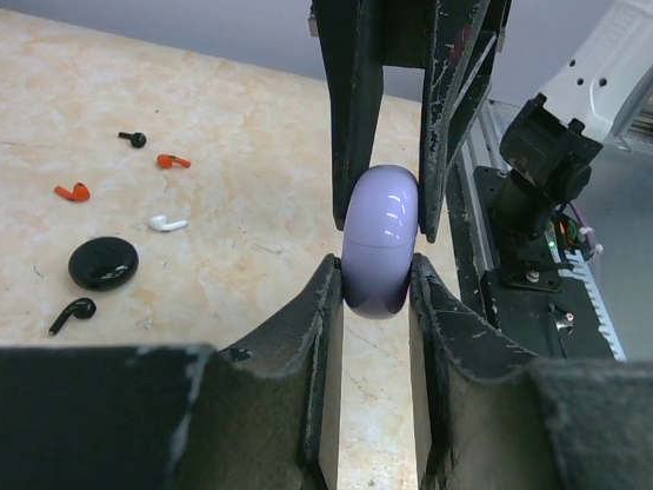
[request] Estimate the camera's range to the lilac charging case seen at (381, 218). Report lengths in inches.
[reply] approx. 5.1 in
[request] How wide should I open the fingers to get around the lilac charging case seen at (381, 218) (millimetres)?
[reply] approx. 20 mm
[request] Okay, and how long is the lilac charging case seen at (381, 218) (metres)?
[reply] approx. 0.045 m
